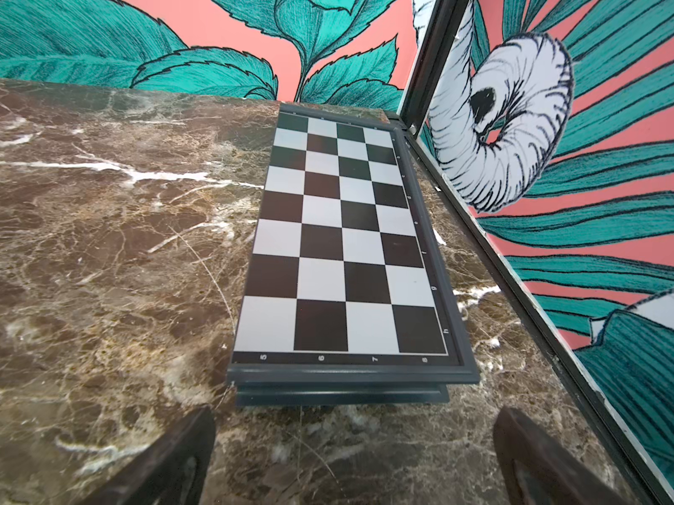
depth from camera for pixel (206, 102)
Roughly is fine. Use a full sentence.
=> The distance from the camera to pixel (206, 102) is 337mm.
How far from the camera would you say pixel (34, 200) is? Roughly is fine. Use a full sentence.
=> The range from the camera to pixel (34, 200) is 214mm.
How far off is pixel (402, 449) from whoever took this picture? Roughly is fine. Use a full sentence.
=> Pixel (402, 449) lies at roughly 150mm from the camera.
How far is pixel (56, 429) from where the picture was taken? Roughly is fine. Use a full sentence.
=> Relative to the camera, pixel (56, 429) sits at a depth of 136mm.
